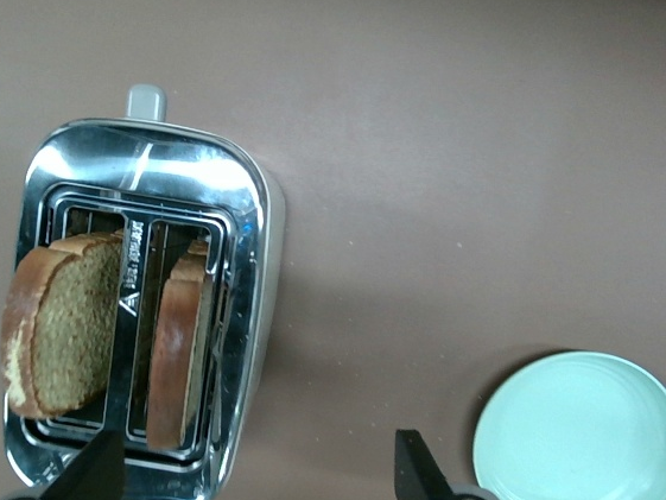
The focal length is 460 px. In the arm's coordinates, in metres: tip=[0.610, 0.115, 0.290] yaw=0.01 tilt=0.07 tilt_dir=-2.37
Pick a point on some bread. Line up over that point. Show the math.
Bread: at (61, 310)
Where the gripper would land: (295, 286)
Gap right in the image ≈ -0.122 m
Gap up in the image ≈ 0.026 m, ignoring height (the point only appears below the landing spot because of the viewpoint)
Image right, in the arm's axes = (cos(yaw), sin(yaw)) = (cos(0.01), sin(0.01)) = (1.000, 0.010)
Image up, in the arm's axes = (-sin(yaw), cos(yaw)) = (-0.010, 1.000)
Move = gap right * image right + gap up * image up = -0.122 * (1.000, 0.010) + 0.026 * (-0.010, 1.000) = (-0.122, 0.025) m
Target = tip + move = (0.610, 0.115) + (-0.122, 0.025) = (0.488, 0.140) m
Length of the move = sqrt((-0.122)^2 + 0.025^2) = 0.125 m
Lined up before moving (within 0.02 m)? 0.125 >= 0.02, so no
